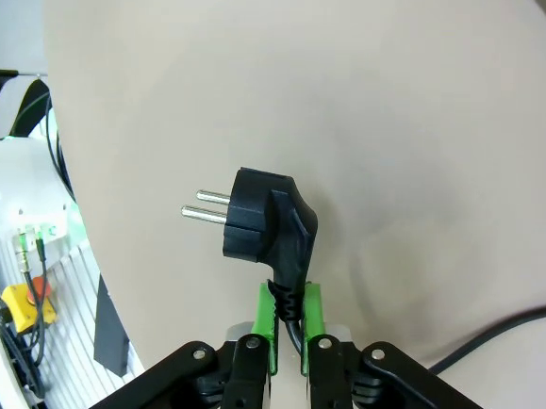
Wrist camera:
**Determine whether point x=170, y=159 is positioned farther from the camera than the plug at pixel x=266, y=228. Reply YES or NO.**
YES.

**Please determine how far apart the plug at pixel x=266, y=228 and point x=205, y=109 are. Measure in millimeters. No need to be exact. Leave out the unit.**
148

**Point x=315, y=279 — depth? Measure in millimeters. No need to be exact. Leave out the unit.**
204

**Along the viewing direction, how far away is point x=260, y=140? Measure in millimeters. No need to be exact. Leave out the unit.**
218

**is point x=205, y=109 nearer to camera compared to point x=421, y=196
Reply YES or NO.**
NO.

